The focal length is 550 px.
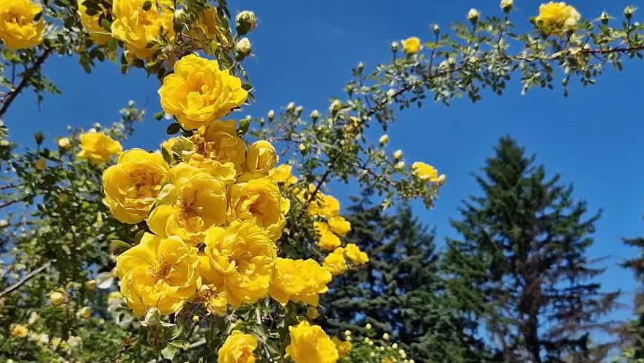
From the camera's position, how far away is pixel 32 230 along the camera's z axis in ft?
8.58

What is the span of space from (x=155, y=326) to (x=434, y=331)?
589 inches

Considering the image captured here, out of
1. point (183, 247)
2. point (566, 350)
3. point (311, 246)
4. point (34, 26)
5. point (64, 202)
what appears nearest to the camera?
point (183, 247)

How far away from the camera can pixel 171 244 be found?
68cm

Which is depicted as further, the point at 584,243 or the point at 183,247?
the point at 584,243

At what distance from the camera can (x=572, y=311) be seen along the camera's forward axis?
16810 millimetres

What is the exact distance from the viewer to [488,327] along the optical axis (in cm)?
1585

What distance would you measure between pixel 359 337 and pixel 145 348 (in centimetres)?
118

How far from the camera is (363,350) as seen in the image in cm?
245

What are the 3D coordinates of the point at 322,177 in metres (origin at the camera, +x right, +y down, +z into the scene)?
(0.00, -0.01, 2.32)

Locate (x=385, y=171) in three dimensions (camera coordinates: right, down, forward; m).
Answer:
(0.30, -0.05, 2.58)

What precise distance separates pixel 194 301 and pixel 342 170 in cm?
168

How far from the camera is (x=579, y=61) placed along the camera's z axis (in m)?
1.93

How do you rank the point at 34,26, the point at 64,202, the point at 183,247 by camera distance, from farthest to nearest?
the point at 64,202 → the point at 34,26 → the point at 183,247

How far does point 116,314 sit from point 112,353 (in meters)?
0.83

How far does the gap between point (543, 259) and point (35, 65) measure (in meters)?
17.9

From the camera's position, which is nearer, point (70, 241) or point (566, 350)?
point (70, 241)

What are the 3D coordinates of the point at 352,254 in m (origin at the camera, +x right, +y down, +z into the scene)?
(0.13, 0.32, 2.39)

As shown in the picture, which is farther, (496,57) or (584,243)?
(584,243)

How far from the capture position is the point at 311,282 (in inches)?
36.0

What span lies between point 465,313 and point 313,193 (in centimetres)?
1485

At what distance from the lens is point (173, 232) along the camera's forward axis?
700 millimetres

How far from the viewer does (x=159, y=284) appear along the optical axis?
0.68 meters
